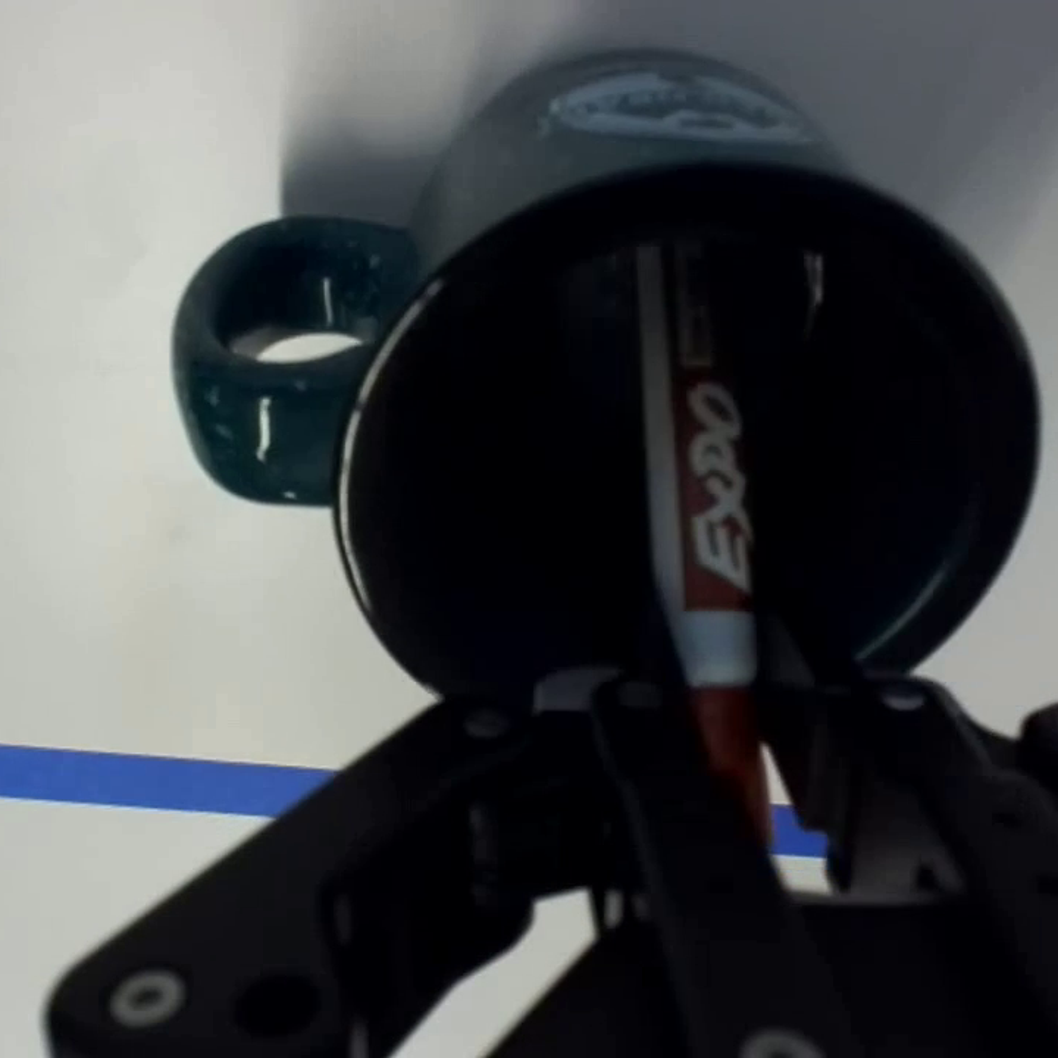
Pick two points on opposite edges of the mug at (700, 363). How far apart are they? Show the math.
True size ≈ 12.2 cm
Edge pixels: (178, 392), (1023, 346)
Size in pixels = √((1023 - 178)² + (392 - 346)²) = 846 px
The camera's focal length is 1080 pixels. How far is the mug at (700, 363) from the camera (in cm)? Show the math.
Depth = focal length · true size / size in pixels = 1080 · 12.2 / 846 = 15.6 cm
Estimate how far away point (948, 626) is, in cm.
17.0
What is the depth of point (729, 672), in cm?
15.9
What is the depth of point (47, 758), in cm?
32.2
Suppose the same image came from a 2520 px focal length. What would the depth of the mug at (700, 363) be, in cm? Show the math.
Depth = focal length · true size / size in pixels = 2520 · 12.2 / 846 = 36.3 cm
